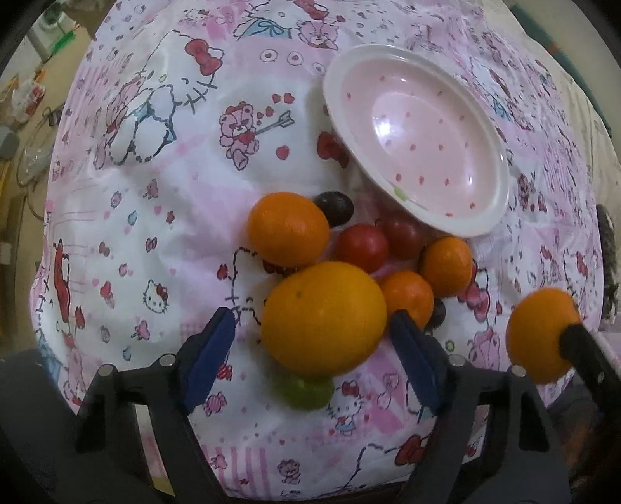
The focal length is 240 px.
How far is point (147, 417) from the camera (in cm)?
9.4
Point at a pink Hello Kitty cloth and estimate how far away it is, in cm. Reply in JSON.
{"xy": [195, 109], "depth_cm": 13.2}
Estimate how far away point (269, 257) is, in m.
0.120
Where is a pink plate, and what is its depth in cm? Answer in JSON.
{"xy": [412, 126], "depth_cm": 18.4}
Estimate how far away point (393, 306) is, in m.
0.127
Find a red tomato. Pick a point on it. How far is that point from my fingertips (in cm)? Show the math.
Where the fingertips would meet: pixel (311, 310), depth ≈ 13.1 cm
Red tomato: pixel (363, 244), depth ≈ 13.1 cm
Ahead = object depth − fingertip depth = 13.1 − 13.1 = 0.0 cm
Right of the fingertips ≈ 2.9 cm
Down from the fingertips ≈ -3.7 cm
Total distance = √(ahead² + right² + down²) = √(0.0² + 2.9² + (-3.7)²) = 4.7 cm
